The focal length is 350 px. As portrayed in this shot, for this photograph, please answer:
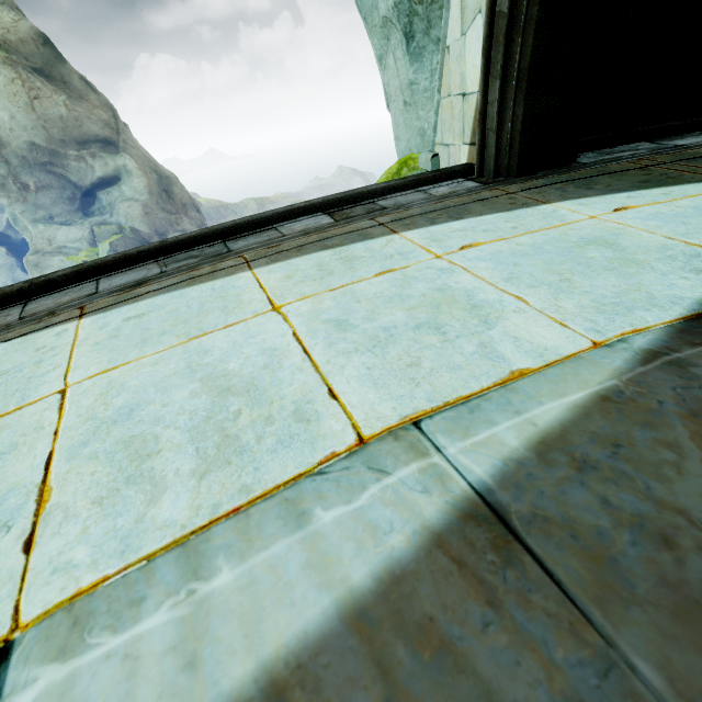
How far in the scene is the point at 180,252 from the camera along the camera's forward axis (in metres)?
2.86

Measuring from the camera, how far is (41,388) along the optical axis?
1.36 m

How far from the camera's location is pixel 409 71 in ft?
15.6

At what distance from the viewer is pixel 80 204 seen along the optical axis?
110ft

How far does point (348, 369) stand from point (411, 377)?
0.67ft

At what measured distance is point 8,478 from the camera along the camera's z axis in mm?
959

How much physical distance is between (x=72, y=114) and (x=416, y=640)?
44.7m

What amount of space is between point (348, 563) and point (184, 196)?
44.1 meters

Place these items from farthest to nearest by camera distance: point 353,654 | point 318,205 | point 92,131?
1. point 92,131
2. point 318,205
3. point 353,654

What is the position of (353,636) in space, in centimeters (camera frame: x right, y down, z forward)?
(0, 43, 52)

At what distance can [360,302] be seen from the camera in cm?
148

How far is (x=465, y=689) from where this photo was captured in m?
0.46

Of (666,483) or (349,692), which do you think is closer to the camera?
(349,692)

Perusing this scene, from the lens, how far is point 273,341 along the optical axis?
1328 mm

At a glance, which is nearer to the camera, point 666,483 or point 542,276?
point 666,483

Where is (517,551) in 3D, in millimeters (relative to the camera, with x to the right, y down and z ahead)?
(275, 331, 581)

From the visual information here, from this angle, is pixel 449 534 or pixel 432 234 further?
pixel 432 234

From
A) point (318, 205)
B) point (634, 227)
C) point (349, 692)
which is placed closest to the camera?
point (349, 692)

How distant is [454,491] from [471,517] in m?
0.06

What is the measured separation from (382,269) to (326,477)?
1.20 meters

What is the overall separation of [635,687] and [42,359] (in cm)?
213

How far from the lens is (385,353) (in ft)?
3.69

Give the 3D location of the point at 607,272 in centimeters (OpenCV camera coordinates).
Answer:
(95, -29, 130)
